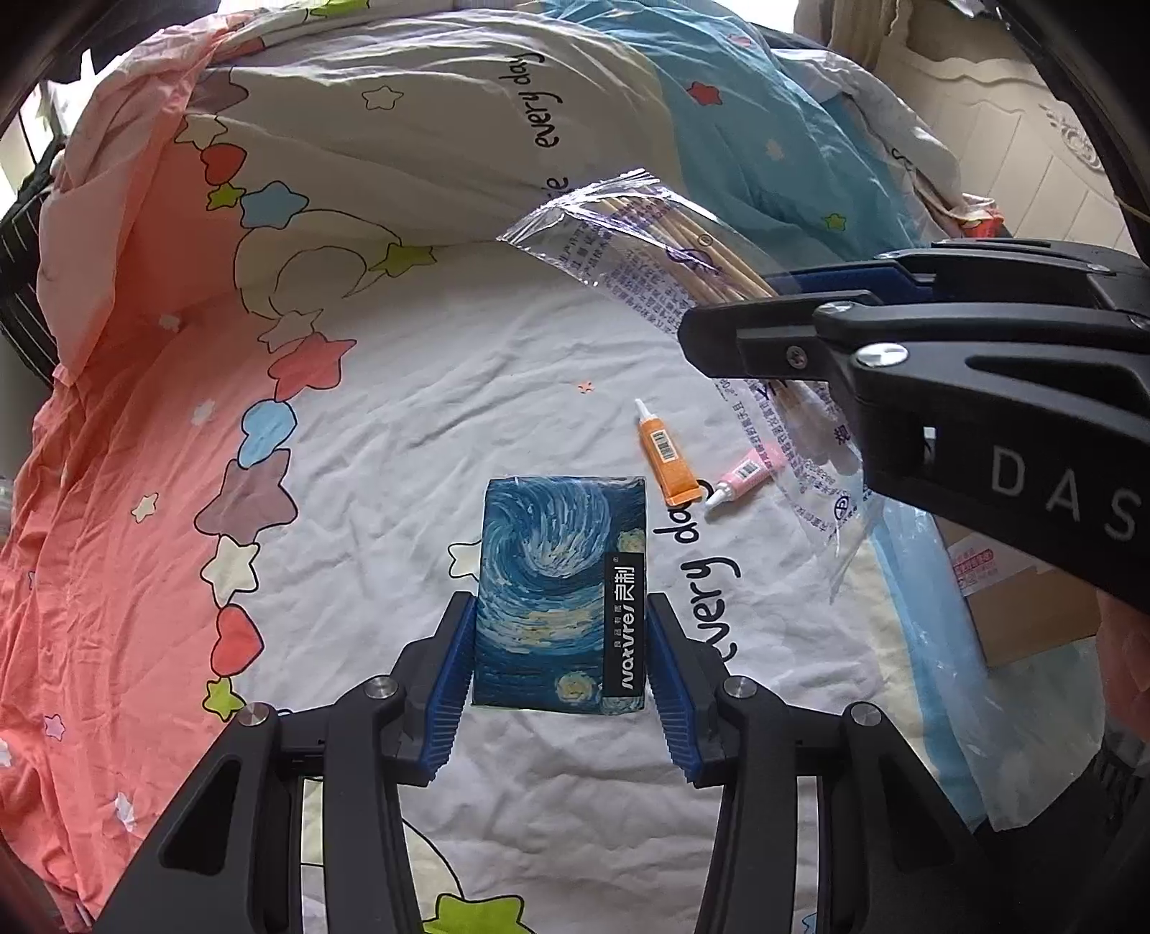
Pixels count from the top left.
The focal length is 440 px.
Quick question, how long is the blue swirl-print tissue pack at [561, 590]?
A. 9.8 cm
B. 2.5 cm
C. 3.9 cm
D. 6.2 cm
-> D
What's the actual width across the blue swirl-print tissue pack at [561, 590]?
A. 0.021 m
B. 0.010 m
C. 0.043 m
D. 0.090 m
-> C
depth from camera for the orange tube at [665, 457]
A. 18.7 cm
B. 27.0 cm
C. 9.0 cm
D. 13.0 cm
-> B
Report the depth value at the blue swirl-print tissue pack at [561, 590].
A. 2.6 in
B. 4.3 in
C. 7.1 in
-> B
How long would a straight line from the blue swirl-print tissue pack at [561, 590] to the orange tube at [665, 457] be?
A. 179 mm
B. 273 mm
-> A
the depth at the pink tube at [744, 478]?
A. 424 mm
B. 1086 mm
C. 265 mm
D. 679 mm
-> C
